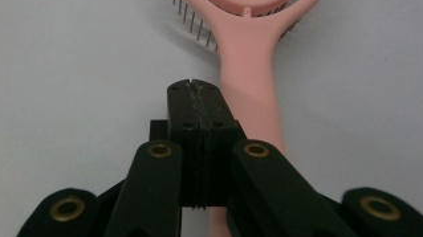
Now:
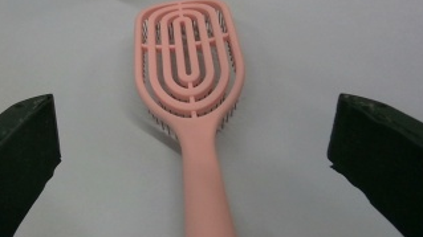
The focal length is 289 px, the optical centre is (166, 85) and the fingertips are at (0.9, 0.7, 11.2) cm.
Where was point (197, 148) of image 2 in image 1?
[245, 60]
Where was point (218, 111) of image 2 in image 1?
[284, 15]
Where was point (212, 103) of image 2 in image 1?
[278, 2]
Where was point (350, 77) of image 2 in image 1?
out of view
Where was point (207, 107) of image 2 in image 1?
[269, 6]
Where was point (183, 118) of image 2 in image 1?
[230, 15]
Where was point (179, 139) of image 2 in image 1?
[219, 45]
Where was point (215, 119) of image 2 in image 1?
[278, 26]
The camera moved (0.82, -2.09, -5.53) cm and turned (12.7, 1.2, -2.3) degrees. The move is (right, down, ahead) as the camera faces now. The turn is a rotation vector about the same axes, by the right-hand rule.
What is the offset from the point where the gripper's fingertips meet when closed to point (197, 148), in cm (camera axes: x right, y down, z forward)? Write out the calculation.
Same point in image 1: (245, 60)
Lens distortion: small
Without the rotation = (245, 60) rotated by (-12.7, -1.2, 2.3) degrees = (239, 127)
Parallax in x = 239 − 197 = 42 px
Pixels from centre = 239 − 166 = 73 px
Depth = (focal length × move right − pixels from centre × move ahead) ÷ parallax = (289 × 0.82 − 73 × (-5.53)) ÷ 42 = (236.98 − (-403.69)) ÷ 42 = 640.67 ÷ 42 = 15.3 cm
Right of the camera = (x − centre x) × depth ÷ focal length = (197 − 166) × 15.3 ÷ 289 = 1.6 cm
Down from the camera = (y − centre y) × depth ÷ focal length = (148 − 85) × 15.3 ÷ 289 = 3.3 cm
From the fingertips = (right, down, depth) − fingertips = (1.6, 3.3, 15.3) − (0.9, 0.7, 11.2) = (0.7, 2.6, 4.1) cm
Would closing now pinch that exact spot? no
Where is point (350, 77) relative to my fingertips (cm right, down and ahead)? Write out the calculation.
Same point in image 1: out of view, so can't triangulate
Depth ≈ 21.4 cm
Right of the camera ≈ 13.8 cm
Down from the camera ≈ -0.6 cm
From the fingertips = (right, down, depth) − fingertips = (13.8, -0.6, 21.4) − (0.9, 0.7, 11.2) = (12.9, -1.3, 10.2) cm
Would closing now pinch that exact spot? no
